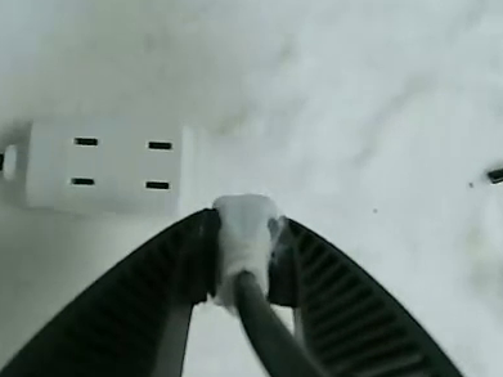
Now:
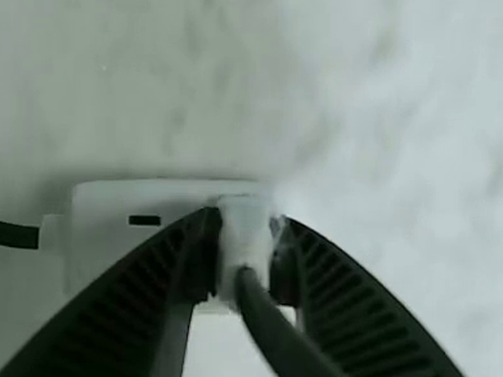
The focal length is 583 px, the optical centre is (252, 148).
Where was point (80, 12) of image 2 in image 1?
[66, 49]
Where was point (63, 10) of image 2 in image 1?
[55, 48]
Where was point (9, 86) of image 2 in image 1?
[11, 93]
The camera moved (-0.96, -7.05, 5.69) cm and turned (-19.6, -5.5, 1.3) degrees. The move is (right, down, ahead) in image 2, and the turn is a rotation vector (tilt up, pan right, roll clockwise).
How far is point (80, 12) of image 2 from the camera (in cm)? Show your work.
Match in image 1: (66, 49)
Lens distortion: small
Corrected for the turn = (66, 49) rotated by (19.6, 5.5, -1.3) degrees = (102, -168)
Disparity in y = -168 - 12 = -180 px
Pixels from centre = -168 - 148 = -316 px
Depth = (focal length × move down - pixels from centre × move ahead) / disparity = (583 × (-7.05) - (-316) × 5.69) / (-180) = (-4110.15 - (-1798.04)) / (-180) = -2312.11 / (-180) = 12.8 cm
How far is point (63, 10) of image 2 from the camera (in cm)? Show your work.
Match in image 1: (55, 48)
Lens distortion: small
Corrected for the turn = (55, 48) rotated by (19.6, 5.5, -1.3) degrees = (91, -168)
Disparity in y = -168 - 10 = -178 px
Pixels from centre = -168 - 148 = -316 px
Depth = (focal length × move down - pixels from centre × move ahead) / disparity = (583 × (-7.05) - (-316) × 5.69) / (-178) = (-4110.15 - (-1798.04)) / (-178) = -2312.11 / (-178) = 13.0 cm
